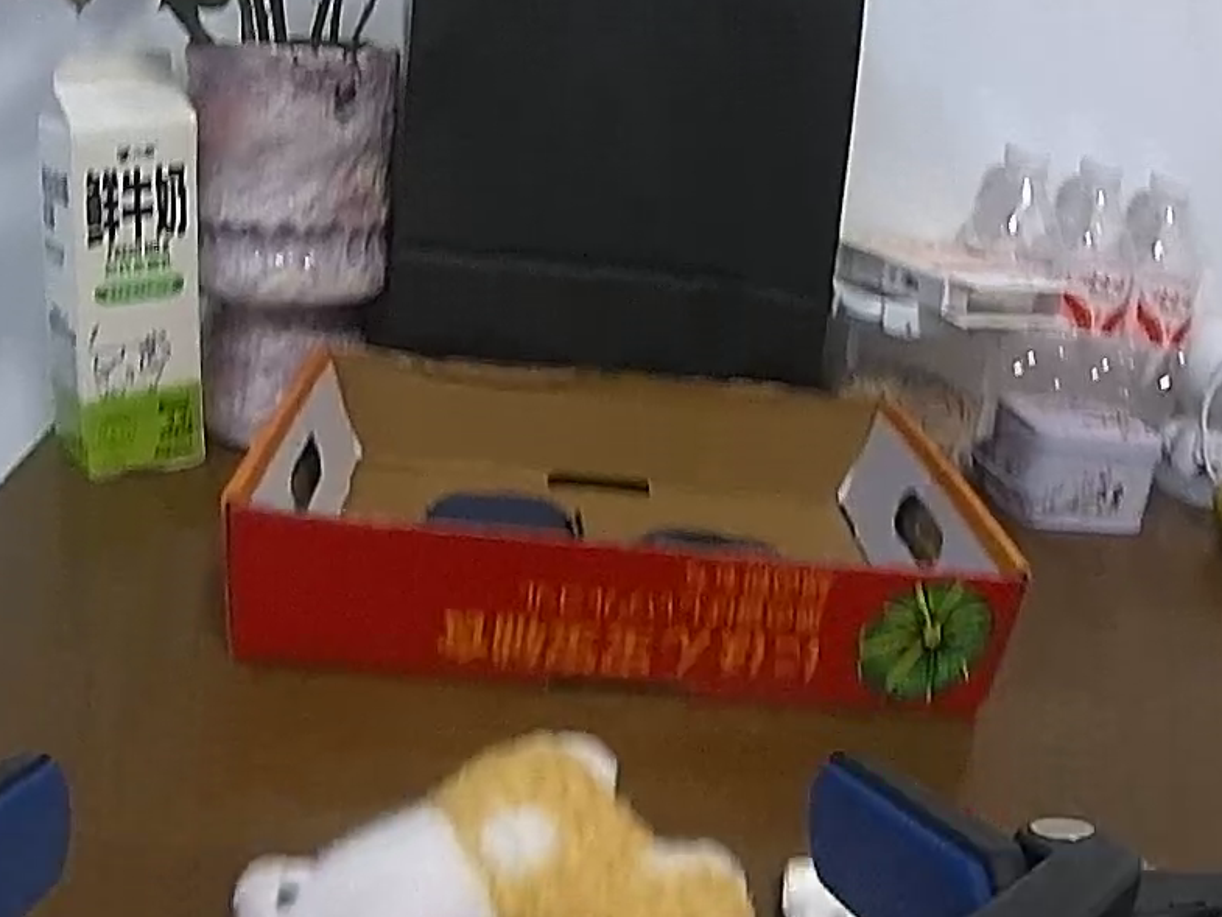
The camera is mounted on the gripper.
**Tell me if the milk carton would slide into a 200 millimetres opening without touching the sides.**
yes

**Of the milk carton and the cardboard box at (875, 587), which one is farther from the camera?**
the milk carton

